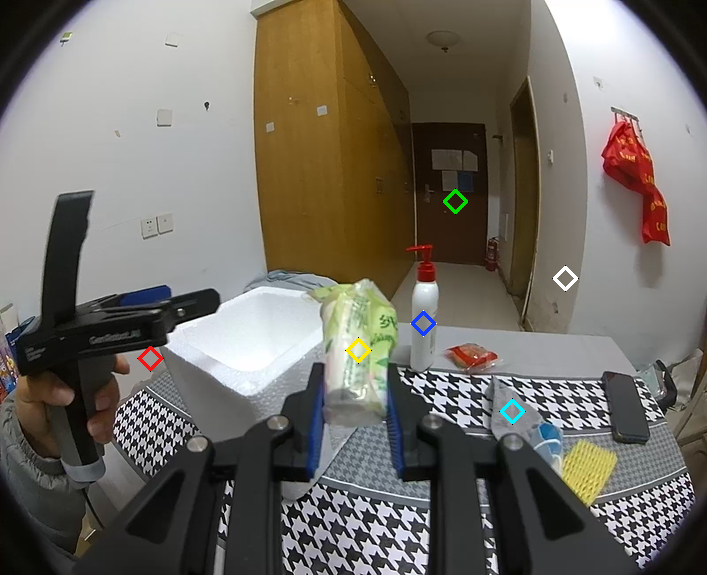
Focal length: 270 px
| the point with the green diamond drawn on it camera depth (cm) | 342.6 |
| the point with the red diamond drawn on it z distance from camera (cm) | 97.1 |
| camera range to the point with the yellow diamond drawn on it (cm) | 11.6 |
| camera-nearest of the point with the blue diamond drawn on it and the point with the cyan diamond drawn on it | point with the cyan diamond drawn on it |
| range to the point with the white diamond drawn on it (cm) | 117.1 |
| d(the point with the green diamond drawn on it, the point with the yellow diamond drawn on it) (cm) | 387.3 |
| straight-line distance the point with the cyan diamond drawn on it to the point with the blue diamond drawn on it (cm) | 18.7 |
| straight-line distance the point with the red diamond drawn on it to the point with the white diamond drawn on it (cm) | 216.9 |
